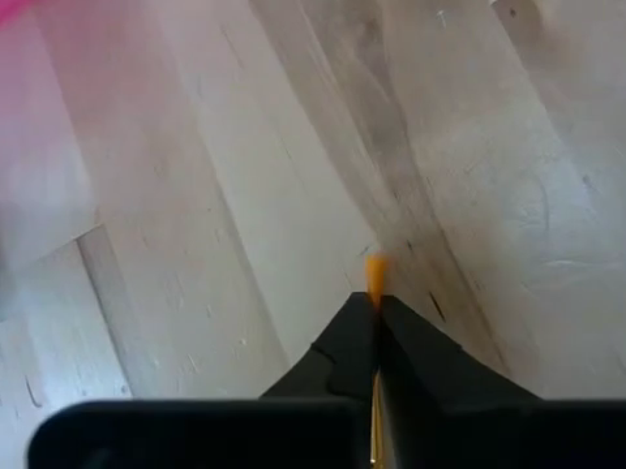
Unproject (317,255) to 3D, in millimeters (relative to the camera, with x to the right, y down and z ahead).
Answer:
(1, 6, 117)

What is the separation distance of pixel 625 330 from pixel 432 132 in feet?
0.21

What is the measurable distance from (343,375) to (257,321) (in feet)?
0.20

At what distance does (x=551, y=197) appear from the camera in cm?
9.8

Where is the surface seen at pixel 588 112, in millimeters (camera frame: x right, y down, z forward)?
(65, -29, 96)

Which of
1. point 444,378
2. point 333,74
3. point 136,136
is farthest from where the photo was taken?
point 136,136

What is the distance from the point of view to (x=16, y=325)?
15.1cm

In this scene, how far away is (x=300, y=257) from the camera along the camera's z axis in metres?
0.12

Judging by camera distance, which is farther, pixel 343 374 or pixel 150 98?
pixel 150 98

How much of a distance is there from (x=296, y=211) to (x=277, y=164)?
1.5cm

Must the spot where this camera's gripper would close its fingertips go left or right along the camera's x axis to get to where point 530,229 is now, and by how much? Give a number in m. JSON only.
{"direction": "right", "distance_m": 0.037}

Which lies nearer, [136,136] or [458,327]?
[458,327]

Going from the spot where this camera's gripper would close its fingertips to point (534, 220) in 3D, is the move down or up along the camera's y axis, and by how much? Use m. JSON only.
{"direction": "up", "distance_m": 0.023}

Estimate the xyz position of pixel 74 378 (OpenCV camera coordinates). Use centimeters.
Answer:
(-7.8, 4.8, 14.2)

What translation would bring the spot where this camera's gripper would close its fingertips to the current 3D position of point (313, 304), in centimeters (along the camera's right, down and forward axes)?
(-1.6, -0.1, 0.8)

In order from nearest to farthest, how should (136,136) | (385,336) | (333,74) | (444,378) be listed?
(444,378) → (385,336) → (333,74) → (136,136)

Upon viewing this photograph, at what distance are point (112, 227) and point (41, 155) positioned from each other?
0.04m

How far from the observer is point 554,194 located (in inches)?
3.85

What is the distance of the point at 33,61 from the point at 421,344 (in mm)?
161

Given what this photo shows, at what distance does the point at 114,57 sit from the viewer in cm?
14.0

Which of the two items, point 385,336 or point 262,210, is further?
point 262,210

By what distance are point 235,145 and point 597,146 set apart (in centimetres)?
9.5

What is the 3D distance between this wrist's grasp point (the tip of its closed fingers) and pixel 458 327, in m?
0.02

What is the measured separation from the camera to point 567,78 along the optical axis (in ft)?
0.32

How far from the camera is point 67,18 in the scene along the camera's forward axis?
147 millimetres

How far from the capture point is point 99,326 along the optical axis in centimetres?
14.0

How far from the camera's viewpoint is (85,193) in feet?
0.47
